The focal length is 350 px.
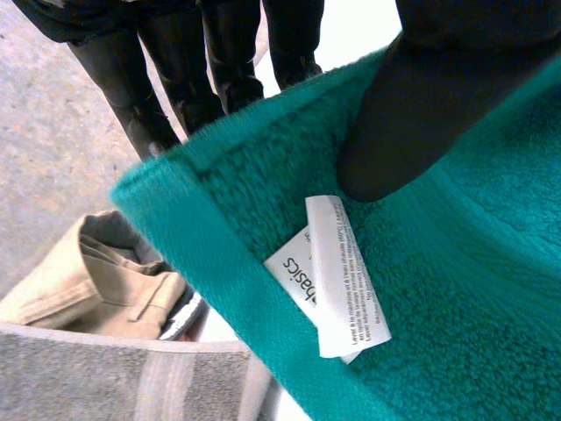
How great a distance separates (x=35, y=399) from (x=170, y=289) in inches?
4.75

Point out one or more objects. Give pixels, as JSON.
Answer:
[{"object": "towel", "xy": [456, 298]}, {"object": "white label", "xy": [338, 272]}]

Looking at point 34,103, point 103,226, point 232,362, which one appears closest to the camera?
point 232,362

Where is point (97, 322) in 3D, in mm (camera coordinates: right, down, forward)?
(-167, 99, 311)

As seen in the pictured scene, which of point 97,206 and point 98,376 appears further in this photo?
point 97,206

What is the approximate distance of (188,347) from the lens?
0.776ft

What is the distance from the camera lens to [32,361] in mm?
249

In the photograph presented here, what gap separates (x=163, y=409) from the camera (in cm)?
22.4

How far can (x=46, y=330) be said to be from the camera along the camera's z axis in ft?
0.854

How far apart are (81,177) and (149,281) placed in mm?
335

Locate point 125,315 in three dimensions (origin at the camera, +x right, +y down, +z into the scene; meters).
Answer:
(-0.138, 0.090, 0.304)

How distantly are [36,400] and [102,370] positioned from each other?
0.047 metres

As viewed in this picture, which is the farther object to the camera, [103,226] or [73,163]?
[73,163]

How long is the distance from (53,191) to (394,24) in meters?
0.548

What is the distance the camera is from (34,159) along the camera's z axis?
1.739 ft

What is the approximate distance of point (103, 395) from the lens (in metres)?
0.237

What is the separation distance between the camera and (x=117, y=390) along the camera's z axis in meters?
0.237

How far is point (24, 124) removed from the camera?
0.516 m
